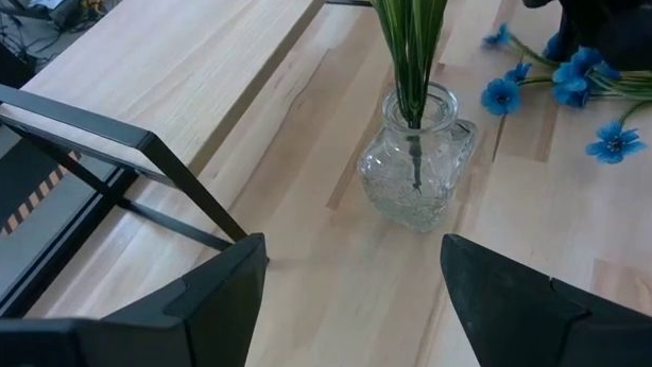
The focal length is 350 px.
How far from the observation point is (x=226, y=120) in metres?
0.21

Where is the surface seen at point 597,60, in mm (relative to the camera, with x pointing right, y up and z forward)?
(245, 111, 310)

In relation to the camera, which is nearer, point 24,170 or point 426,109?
point 426,109

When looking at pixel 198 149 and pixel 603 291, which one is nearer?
pixel 198 149

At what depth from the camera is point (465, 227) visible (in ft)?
0.96

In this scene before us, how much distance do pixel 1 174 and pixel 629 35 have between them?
2.42 m

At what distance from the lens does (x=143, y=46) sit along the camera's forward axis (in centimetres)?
27.2

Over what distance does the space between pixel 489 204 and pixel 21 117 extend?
37.0cm

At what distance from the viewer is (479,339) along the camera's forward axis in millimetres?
85

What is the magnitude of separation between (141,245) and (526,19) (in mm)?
508

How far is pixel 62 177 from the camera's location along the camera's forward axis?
65.42 inches

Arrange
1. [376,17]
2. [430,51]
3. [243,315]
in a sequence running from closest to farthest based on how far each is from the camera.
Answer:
[243,315] < [430,51] < [376,17]

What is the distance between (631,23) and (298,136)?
0.29 meters

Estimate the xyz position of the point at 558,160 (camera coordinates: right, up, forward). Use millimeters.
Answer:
(210, 21, 310)

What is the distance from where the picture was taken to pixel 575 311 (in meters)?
0.06

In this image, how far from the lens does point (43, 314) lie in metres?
0.32

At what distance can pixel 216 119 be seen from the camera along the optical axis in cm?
21.1

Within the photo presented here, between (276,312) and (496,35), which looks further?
(496,35)

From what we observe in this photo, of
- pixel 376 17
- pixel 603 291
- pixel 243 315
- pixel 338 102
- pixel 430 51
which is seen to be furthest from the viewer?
pixel 376 17

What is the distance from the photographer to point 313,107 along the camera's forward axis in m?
0.41

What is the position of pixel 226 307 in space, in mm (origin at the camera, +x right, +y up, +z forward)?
(-21, -26, 73)

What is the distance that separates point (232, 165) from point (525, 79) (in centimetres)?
32.7

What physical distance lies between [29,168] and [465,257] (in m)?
2.28
